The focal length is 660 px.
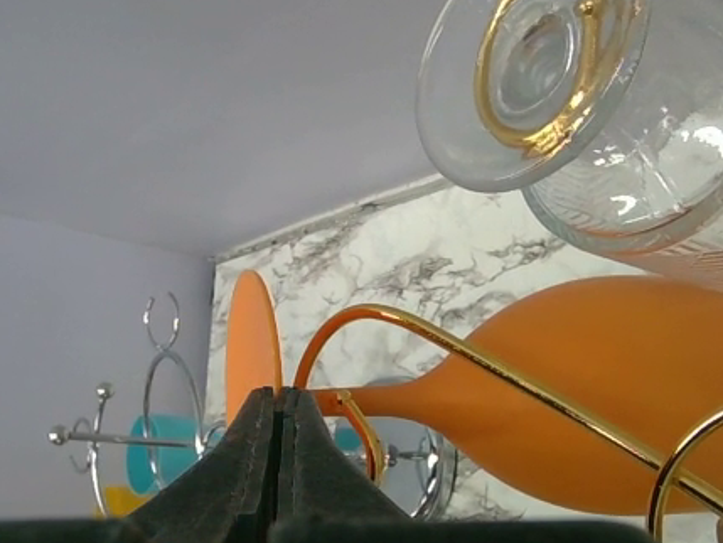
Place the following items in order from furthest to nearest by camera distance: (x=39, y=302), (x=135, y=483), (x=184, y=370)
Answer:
(x=184, y=370), (x=39, y=302), (x=135, y=483)

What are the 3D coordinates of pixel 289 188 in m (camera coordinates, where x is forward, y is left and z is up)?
(0.713, 0.079, 0.089)

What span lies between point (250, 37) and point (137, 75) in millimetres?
105

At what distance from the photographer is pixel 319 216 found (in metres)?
0.78

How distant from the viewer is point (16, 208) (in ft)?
2.58

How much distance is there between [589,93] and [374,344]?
1.784 feet

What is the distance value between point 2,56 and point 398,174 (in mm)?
361

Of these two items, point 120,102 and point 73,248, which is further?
point 73,248

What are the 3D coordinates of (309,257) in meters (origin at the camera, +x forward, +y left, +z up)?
(0.778, 0.062, 0.016)

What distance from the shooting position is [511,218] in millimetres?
569

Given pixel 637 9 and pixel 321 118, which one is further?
pixel 321 118

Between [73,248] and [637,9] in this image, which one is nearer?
[637,9]

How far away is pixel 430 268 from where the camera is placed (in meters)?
0.63

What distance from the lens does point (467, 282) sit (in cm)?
58.9

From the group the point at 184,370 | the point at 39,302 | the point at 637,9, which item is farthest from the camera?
the point at 184,370

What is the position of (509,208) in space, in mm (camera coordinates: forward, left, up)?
(573, -124, 52)

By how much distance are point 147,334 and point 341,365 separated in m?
0.35

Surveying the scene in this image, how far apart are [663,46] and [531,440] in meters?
0.11

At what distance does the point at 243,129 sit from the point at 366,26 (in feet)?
0.60

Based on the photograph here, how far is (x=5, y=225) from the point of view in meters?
0.81

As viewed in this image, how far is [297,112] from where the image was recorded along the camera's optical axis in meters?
0.55

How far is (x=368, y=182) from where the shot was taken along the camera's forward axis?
2.282 ft

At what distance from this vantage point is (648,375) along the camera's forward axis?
0.20 metres
